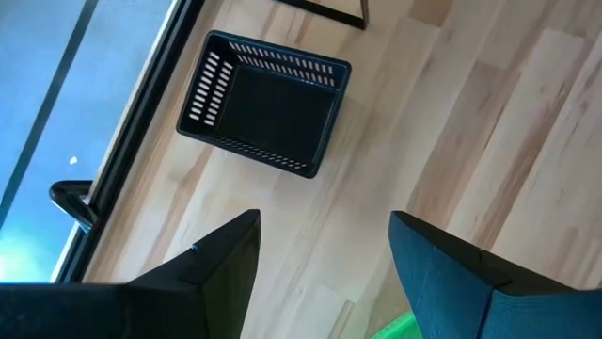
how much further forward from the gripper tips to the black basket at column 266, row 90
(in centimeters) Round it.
27
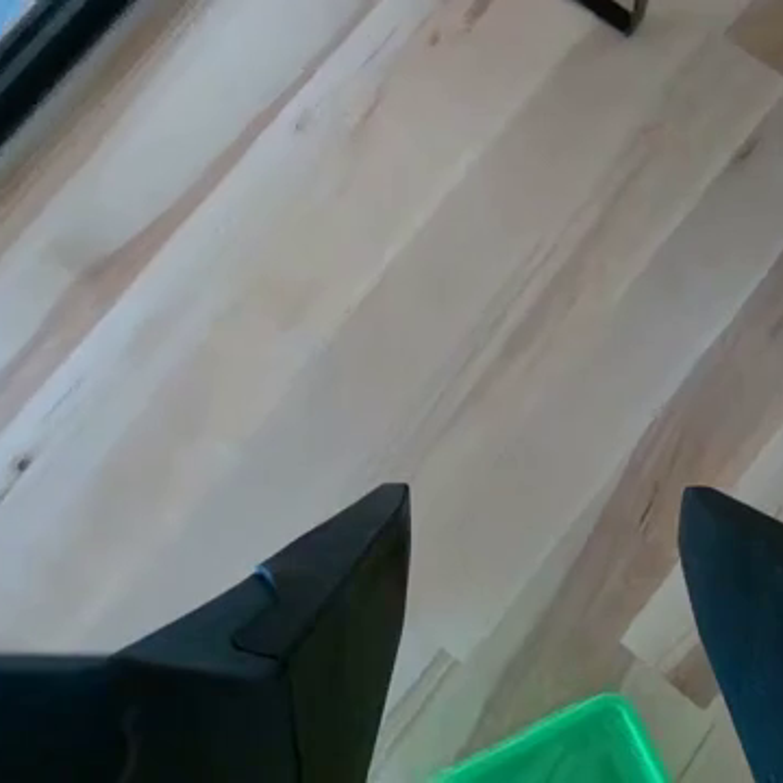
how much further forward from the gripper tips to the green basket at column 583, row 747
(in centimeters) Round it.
12
